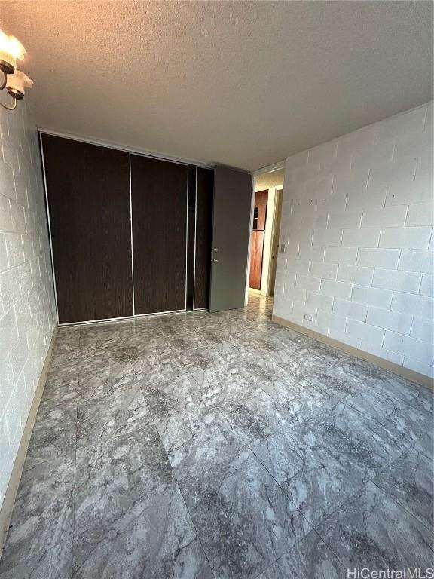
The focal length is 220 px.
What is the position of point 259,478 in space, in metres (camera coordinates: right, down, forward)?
(0.23, 1.01, 1.17)

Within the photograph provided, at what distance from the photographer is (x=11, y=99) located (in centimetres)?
152

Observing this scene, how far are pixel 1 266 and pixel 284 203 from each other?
323 centimetres

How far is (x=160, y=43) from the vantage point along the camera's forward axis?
1.42m

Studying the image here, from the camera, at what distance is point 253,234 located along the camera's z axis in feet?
19.3

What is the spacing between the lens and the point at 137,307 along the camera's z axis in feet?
11.7

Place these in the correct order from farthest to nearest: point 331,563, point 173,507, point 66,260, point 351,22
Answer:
point 66,260
point 351,22
point 173,507
point 331,563

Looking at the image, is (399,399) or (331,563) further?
(399,399)

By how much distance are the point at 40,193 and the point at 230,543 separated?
3375 mm

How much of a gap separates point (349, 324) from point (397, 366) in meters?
0.58

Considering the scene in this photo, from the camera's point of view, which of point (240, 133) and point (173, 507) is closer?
point (173, 507)

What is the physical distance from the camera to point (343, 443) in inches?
55.2

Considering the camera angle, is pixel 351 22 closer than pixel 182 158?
Yes

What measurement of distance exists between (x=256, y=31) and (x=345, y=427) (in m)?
2.60

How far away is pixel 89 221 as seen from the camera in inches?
119

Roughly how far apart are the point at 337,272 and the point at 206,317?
2.10 metres

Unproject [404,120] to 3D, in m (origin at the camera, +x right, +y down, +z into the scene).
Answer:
(1.73, -1.55, 2.01)

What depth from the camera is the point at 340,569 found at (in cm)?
85

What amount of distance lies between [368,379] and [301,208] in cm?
222

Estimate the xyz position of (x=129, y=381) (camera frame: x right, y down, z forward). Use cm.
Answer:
(-78, 82, 194)

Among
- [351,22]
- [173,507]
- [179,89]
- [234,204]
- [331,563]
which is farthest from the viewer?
[234,204]

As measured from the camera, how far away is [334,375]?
215 cm

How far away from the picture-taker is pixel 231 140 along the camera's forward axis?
272 cm
